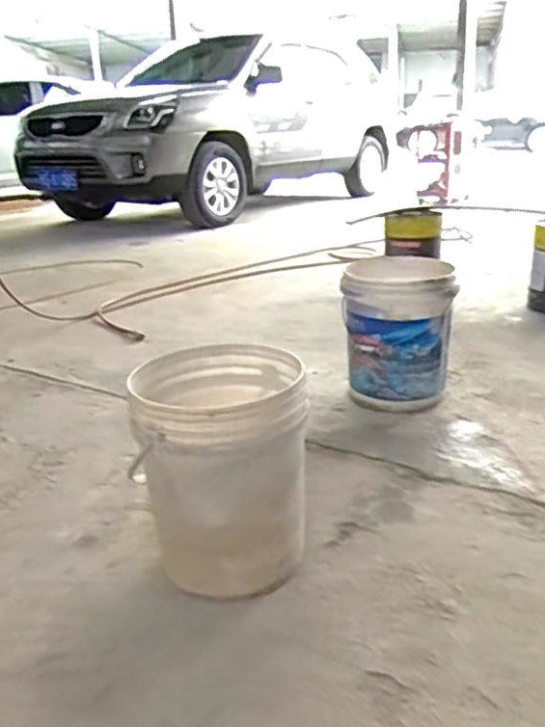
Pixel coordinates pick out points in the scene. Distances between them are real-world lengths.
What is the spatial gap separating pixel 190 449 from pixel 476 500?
25.96 inches

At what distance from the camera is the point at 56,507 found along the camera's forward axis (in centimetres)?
135.4

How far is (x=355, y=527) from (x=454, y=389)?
2.325 ft

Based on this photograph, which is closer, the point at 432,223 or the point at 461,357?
the point at 461,357

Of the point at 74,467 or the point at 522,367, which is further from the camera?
the point at 522,367

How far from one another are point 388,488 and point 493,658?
1.548 ft

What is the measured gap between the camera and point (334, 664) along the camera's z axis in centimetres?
92.5

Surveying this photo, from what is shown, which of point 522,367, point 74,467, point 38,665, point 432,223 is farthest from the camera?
point 432,223

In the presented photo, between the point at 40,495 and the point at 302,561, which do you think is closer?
the point at 302,561

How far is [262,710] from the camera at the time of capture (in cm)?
86.4

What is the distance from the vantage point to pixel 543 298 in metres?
2.409

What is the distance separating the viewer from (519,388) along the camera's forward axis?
179.7 centimetres

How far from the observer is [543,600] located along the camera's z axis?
1.034 metres

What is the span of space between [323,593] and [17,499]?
712 millimetres

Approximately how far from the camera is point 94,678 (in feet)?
3.108

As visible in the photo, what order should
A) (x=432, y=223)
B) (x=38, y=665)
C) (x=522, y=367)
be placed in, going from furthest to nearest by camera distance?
1. (x=432, y=223)
2. (x=522, y=367)
3. (x=38, y=665)

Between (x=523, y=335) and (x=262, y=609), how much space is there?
1.563 m

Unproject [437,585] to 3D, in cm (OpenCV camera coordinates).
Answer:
(28.3, 38.1, 108.8)

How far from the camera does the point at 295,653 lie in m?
0.945

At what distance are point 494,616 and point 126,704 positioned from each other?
573 millimetres

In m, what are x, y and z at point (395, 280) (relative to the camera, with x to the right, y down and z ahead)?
(0.315, -0.212, 1.602)

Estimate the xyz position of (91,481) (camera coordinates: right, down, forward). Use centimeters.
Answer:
(-41.0, 26.8, 145.8)

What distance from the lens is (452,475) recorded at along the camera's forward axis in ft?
4.595
